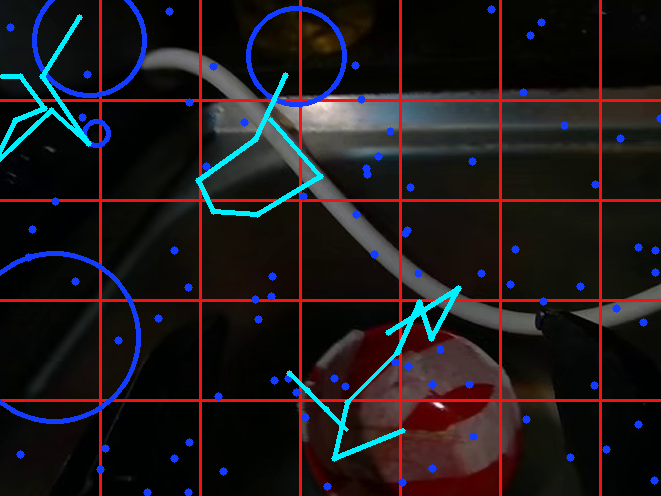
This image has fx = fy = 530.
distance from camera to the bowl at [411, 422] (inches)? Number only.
12.9
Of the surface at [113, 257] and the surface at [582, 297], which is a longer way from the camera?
surface at [582, 297]
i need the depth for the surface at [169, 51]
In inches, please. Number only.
11.1
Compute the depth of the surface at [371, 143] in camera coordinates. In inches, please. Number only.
10.0
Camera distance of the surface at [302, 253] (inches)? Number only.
10.9
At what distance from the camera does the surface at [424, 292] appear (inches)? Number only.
10.0
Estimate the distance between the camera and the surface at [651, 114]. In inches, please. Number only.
8.7
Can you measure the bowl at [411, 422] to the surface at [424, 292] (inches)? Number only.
4.6
